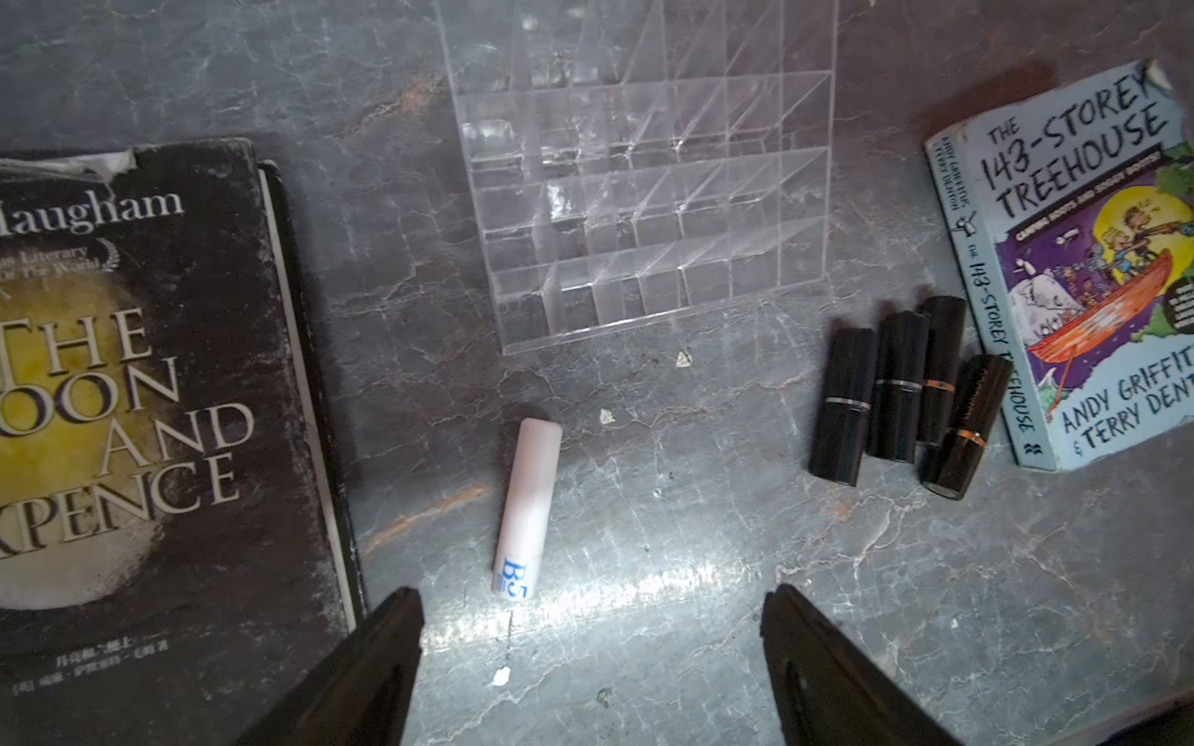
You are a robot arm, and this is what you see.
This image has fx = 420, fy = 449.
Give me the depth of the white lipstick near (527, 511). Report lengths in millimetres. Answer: 174
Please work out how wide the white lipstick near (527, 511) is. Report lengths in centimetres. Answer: 1.9
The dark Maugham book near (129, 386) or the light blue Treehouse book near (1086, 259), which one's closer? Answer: dark Maugham book
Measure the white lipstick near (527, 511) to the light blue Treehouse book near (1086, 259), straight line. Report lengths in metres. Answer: 0.341
